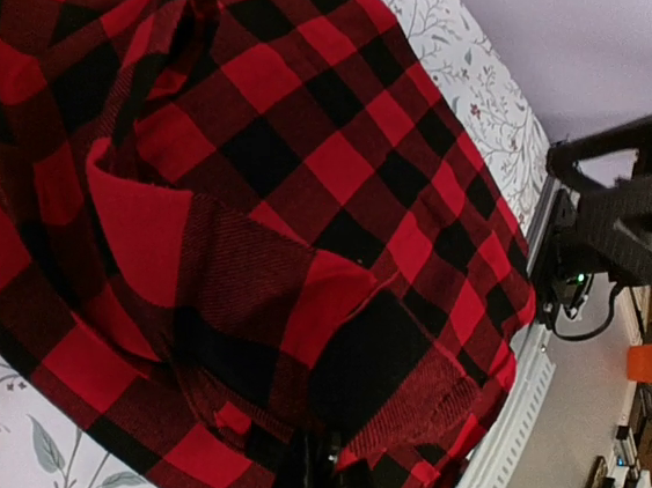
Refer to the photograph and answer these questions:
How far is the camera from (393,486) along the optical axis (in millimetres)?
243

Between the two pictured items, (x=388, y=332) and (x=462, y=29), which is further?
(x=462, y=29)

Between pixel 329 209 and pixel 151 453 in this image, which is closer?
pixel 151 453

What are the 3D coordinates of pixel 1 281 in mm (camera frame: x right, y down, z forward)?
(-150, 18, 140)

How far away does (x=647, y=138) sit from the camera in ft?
0.514

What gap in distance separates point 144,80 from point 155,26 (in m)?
0.029

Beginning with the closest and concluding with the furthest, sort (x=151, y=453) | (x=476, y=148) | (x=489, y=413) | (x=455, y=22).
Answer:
(x=151, y=453), (x=489, y=413), (x=476, y=148), (x=455, y=22)

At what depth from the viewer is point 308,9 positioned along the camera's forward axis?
0.274 meters

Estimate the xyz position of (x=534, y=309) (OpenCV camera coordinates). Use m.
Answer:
(0.204, 0.064, 0.346)

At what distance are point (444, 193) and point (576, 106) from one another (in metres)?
0.359

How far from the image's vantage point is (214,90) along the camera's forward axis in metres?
0.222

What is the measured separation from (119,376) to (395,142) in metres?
0.250

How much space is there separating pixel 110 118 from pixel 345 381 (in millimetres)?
135

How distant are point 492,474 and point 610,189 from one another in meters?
0.325

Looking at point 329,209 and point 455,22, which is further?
point 455,22

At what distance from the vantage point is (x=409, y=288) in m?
0.287

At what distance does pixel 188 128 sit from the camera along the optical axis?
209 mm

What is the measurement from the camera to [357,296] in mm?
104

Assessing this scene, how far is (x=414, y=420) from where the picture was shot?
3.41 inches

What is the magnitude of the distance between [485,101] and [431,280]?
0.238 m

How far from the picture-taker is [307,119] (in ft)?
0.843

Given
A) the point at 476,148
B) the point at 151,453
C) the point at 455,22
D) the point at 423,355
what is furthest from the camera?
the point at 455,22

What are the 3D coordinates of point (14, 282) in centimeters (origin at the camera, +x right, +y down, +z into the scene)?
(-14.5, 1.8, 14.4)
